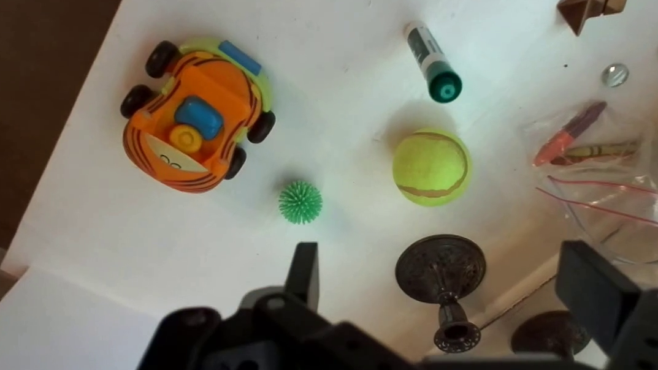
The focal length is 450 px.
Does the green marker at (432,62) lie beyond 440 mm of the camera? (yes/no)
no

The dark candle holder at (443,285) and the spiky green ball at (300,202): distance?
166 mm

The yellow-green ball at (432,166) closer than the spiky green ball at (300,202)? (yes/no)
yes

